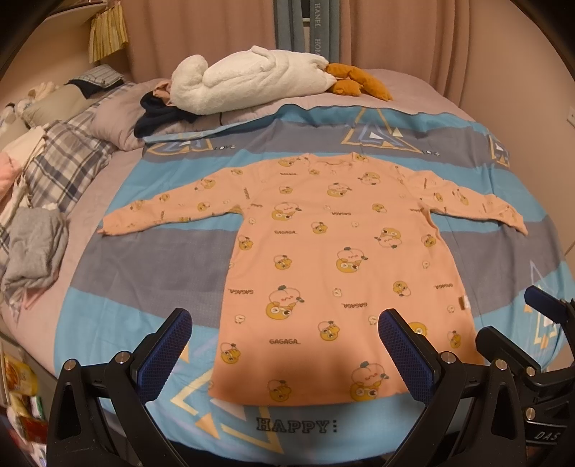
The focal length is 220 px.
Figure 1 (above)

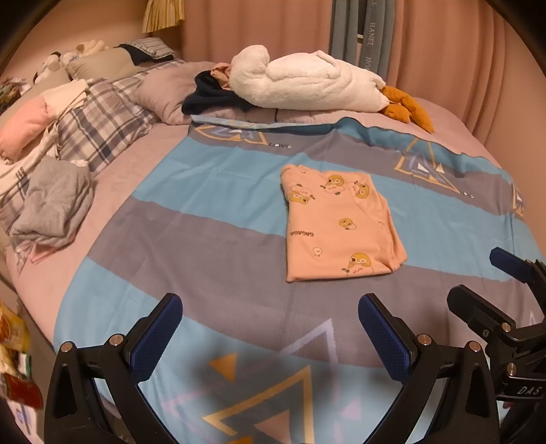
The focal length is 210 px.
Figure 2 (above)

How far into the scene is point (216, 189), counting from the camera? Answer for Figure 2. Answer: 395mm.
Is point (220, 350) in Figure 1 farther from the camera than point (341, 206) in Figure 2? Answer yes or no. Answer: No.
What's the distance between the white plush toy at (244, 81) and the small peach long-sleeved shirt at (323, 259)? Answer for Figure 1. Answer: 531mm.
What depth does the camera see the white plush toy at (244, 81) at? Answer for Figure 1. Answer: 478mm.
